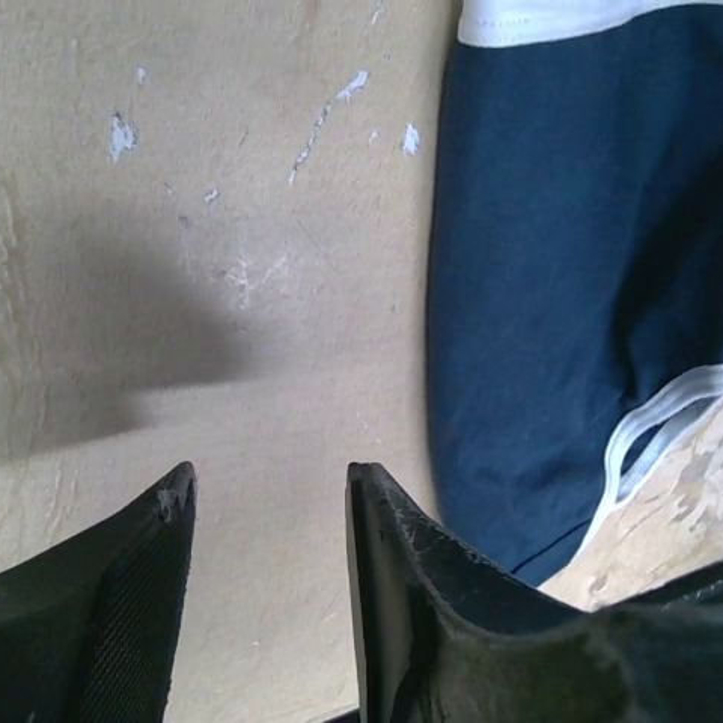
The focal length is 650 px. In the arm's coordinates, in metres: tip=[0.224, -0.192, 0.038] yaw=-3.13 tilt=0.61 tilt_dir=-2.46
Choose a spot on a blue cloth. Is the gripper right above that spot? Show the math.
Blue cloth: pixel (666, 139)
Where the gripper would land: (231, 413)
Gap right in the picture ≈ 0.133 m
Gap up in the picture ≈ 0.064 m
Picture right, in the arm's axes = (cos(yaw), sin(yaw)) = (cos(-3.13), sin(-3.13)) = (-1.000, -0.012)
Picture up, in the arm's axes = (-sin(yaw), cos(yaw)) = (0.012, -1.000)
Move = gap right × picture right + gap up × picture up = 0.133 × (-1.000, -0.012) + 0.064 × (0.012, -1.000) = (-0.132, -0.066) m
New position = tip + move = (0.224, -0.192) + (-0.132, -0.066) = (0.092, -0.258) m
Length of the move = √((-0.132)² + (-0.066)²) = 0.148 m
Lined up (within 0.02 m)? 0.148 ≥ 0.02, so no
